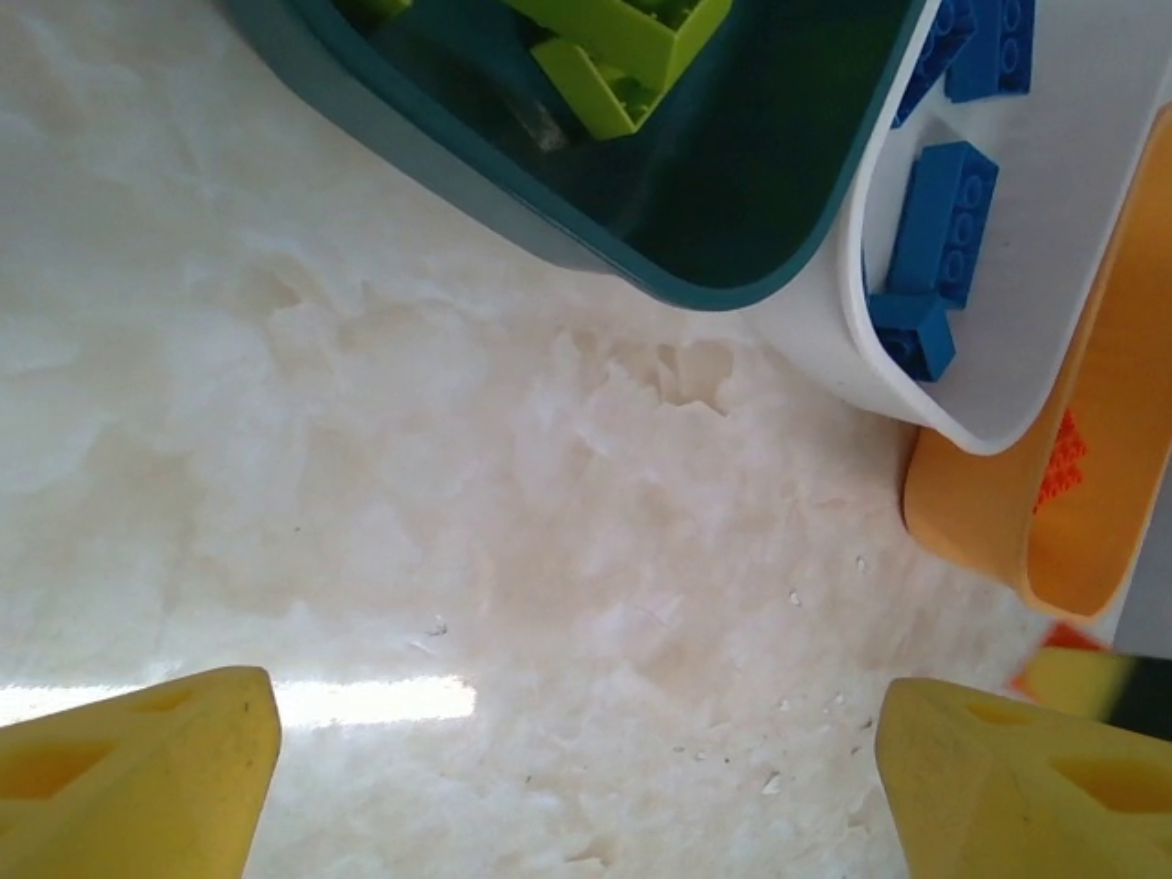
Input: What's the span of the lego at pixel x=954, y=178 along its longest direction?
Output: 6.4 centimetres
Input: What's the range from the camera to the lego at pixel x=954, y=178?
Output: 29.6 centimetres
